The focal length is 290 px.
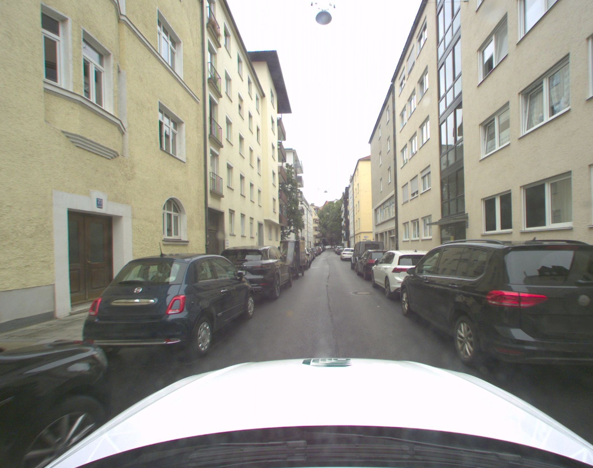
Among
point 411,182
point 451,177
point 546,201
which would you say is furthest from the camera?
point 411,182

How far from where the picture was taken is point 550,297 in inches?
114

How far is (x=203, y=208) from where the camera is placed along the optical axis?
1434cm

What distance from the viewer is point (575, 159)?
6.31 m

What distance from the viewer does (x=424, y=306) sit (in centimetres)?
512

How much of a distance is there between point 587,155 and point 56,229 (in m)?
11.6

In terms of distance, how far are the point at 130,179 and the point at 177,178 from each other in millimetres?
2901

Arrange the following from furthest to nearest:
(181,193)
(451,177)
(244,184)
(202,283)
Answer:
(244,184) → (451,177) → (181,193) → (202,283)

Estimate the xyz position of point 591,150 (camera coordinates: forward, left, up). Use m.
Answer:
(5.92, -6.42, 1.79)

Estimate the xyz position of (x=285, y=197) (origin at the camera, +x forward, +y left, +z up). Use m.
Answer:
(36.01, 1.15, 4.31)

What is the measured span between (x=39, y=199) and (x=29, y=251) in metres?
1.05

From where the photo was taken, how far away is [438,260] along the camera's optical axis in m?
4.71

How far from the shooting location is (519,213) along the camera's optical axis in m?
8.29

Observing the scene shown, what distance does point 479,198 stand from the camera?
10.6 meters

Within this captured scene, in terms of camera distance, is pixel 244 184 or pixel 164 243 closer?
pixel 164 243

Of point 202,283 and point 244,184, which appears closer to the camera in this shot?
point 202,283

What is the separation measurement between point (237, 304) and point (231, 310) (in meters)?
0.21

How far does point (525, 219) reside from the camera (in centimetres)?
815

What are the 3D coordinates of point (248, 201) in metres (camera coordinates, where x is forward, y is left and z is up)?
(22.53, 3.43, 2.34)

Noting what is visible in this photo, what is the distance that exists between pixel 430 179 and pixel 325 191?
29.4m

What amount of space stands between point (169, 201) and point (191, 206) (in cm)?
112

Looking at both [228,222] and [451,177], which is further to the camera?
[228,222]

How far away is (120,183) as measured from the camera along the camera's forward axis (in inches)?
350
